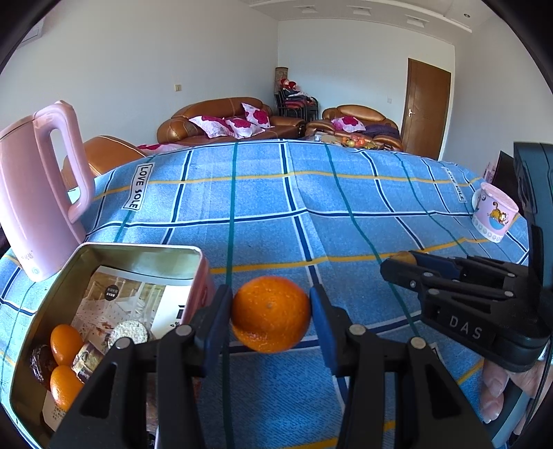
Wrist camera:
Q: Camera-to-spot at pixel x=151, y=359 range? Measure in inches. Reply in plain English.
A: Approximately 2.4 inches.
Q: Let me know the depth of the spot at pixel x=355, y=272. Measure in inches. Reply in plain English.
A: Depth: 7.5 inches.
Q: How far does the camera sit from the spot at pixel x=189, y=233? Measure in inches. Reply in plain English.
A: 9.4 inches.
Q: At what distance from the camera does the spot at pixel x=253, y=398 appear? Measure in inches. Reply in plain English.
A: I'd say 4.2 inches.
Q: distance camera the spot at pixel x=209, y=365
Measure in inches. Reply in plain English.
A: Estimated at 2.6 inches.
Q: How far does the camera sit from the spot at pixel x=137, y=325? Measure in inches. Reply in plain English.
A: Looks like 4.5 inches.
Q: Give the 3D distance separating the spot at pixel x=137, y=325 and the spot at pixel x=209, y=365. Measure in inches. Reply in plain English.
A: Around 3.3 inches.
